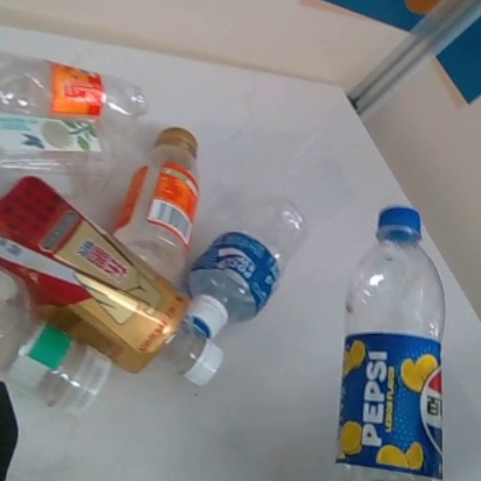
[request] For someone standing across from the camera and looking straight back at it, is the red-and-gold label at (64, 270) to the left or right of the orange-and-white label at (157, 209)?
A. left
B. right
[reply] B. right
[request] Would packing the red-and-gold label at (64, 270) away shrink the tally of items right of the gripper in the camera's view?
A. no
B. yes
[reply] A. no
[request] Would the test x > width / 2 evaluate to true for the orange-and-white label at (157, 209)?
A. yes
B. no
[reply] B. no
